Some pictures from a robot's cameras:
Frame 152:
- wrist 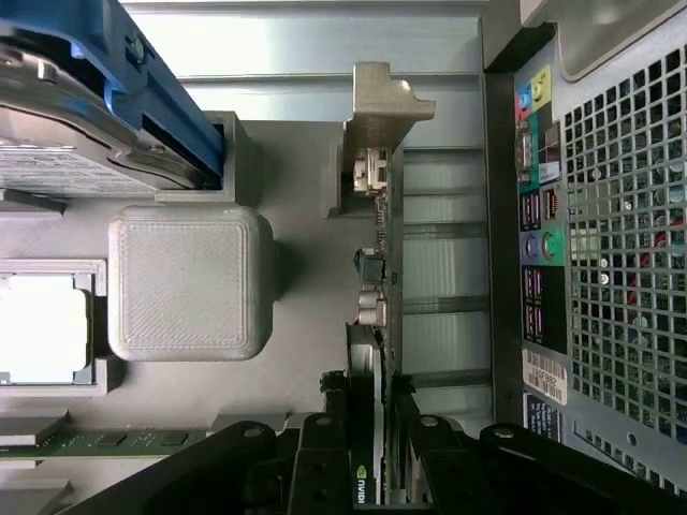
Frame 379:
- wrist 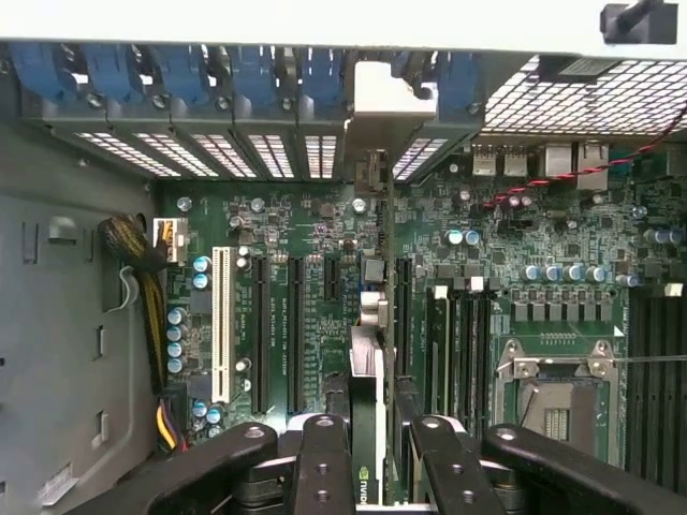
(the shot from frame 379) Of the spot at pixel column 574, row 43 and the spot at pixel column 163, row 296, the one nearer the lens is the spot at pixel column 574, row 43.
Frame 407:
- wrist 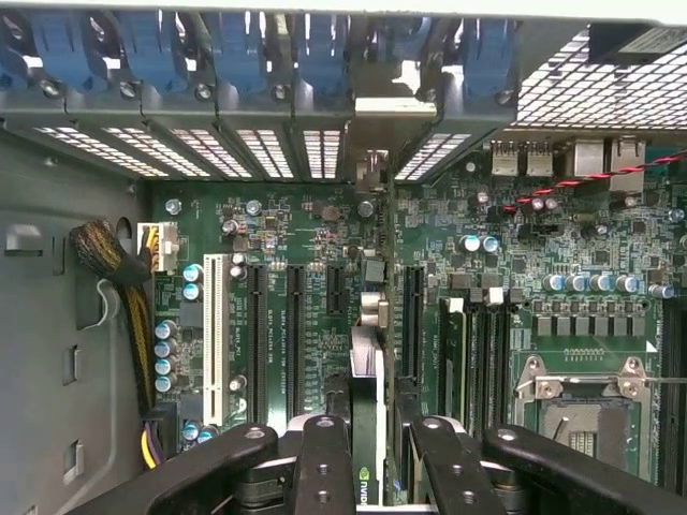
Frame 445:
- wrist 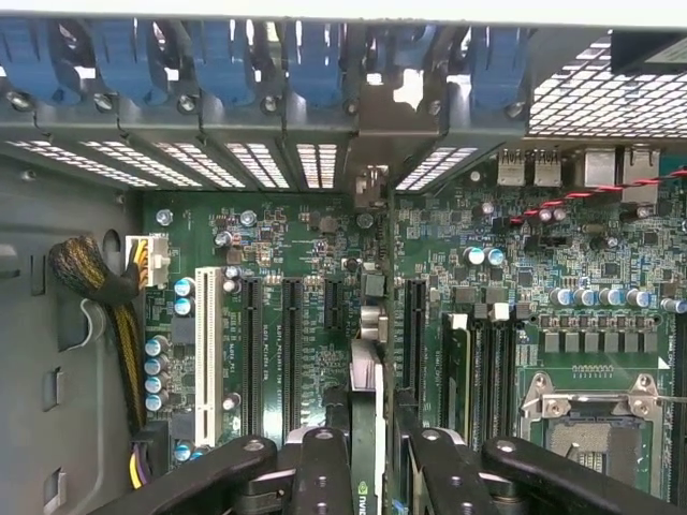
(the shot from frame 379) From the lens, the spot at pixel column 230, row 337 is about 23.3 cm away.
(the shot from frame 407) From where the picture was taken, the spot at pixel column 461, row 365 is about 19.7 cm away.
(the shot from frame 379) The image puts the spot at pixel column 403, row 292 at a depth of 24.3 cm.
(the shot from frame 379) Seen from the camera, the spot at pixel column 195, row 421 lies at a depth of 23.4 cm.
